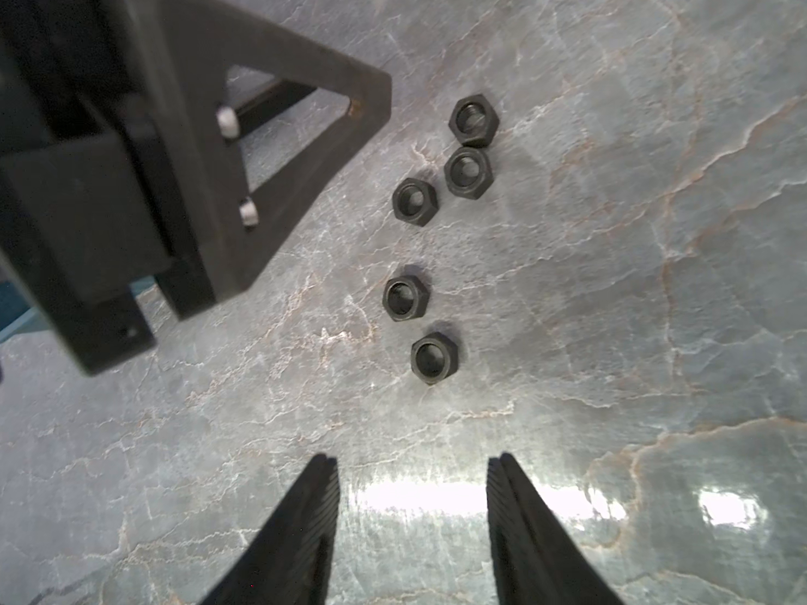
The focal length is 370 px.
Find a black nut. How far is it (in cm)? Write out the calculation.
Pixel: (414, 202)
Endpoints: (393, 194), (437, 209)
Size in pixels = √((437 − 393)² + (209 − 194)²) = 46 px
Physical size ≈ 2.4 cm
Distance from the camera = focal length × physical size / size in pixels = 370 × 2.4 / 46 = 19.3 cm
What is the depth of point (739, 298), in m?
0.135
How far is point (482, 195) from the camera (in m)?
0.177
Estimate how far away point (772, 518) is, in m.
0.128
